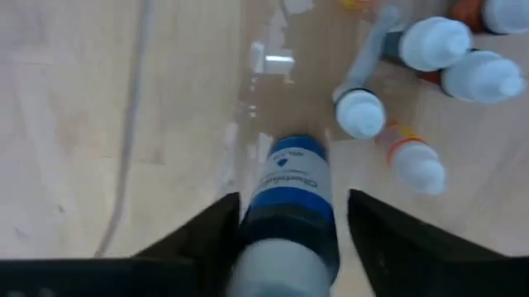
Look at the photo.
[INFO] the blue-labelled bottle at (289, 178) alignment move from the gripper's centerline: 0.1 inches left, then 0.5 inches up
